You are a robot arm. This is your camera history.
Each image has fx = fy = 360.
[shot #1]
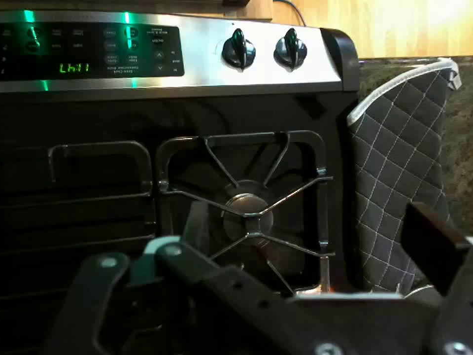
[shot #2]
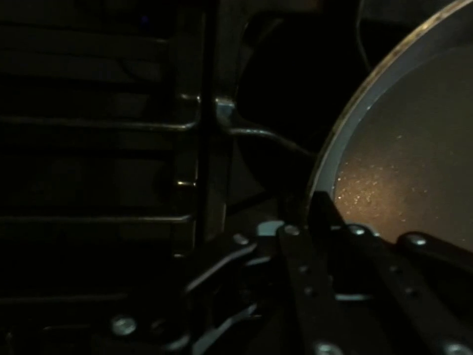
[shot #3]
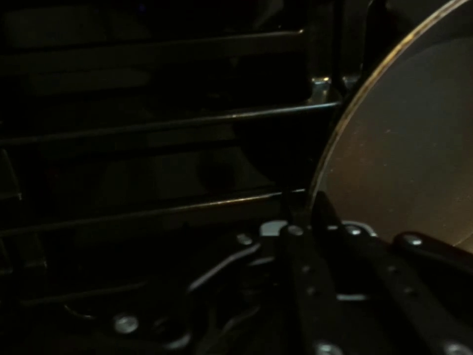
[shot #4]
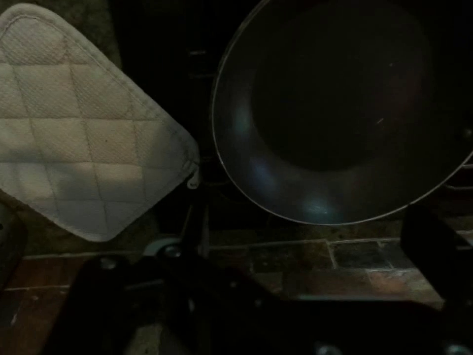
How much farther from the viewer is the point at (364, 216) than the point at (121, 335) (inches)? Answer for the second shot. 4.1 inches
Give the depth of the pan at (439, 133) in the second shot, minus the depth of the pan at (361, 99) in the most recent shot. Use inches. -4.1 inches
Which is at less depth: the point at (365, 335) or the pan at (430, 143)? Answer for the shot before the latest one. the point at (365, 335)
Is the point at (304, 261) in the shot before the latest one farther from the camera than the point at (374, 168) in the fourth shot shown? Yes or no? no
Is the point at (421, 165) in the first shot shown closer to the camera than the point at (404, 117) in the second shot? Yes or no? no
